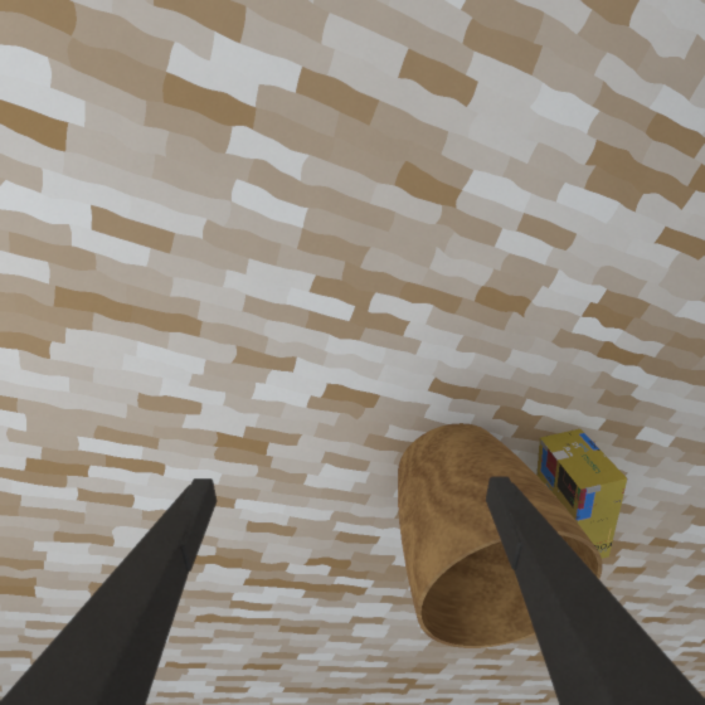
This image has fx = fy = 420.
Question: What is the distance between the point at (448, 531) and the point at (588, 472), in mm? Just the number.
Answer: 106

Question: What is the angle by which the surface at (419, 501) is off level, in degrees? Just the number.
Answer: 83

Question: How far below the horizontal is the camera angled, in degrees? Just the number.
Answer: 60

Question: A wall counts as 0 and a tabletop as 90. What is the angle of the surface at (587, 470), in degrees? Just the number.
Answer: 0

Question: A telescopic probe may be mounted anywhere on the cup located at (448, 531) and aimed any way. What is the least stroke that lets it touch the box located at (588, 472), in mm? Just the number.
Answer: 18

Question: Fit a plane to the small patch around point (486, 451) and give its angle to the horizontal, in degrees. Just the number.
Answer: 80

